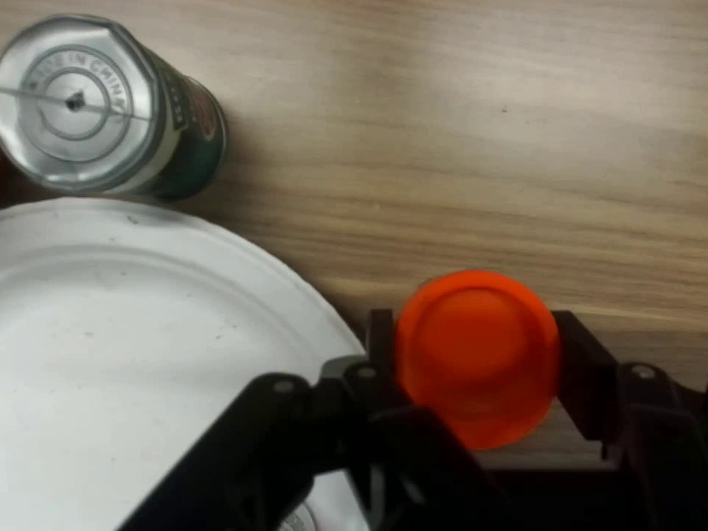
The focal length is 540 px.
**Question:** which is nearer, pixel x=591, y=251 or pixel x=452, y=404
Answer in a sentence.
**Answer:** Pretty sure it's pixel x=452, y=404.

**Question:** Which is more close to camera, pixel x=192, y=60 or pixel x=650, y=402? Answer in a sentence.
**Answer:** That's pixel x=650, y=402.

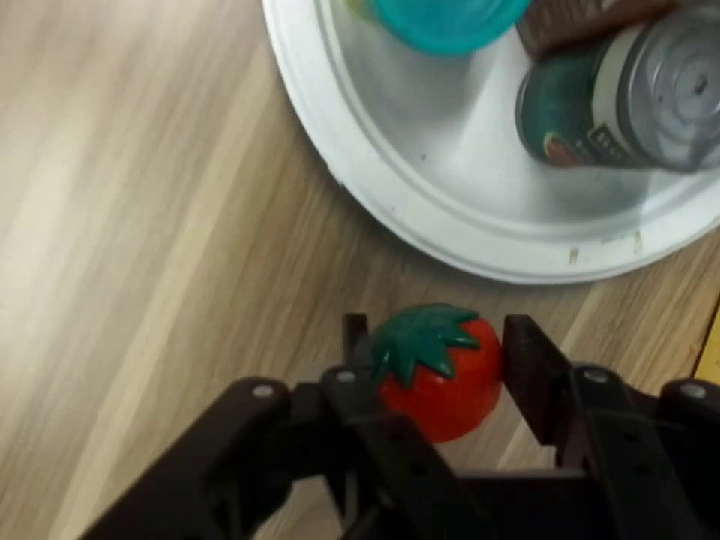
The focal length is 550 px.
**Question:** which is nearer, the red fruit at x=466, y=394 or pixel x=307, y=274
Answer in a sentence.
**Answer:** Pretty sure it's the red fruit at x=466, y=394.

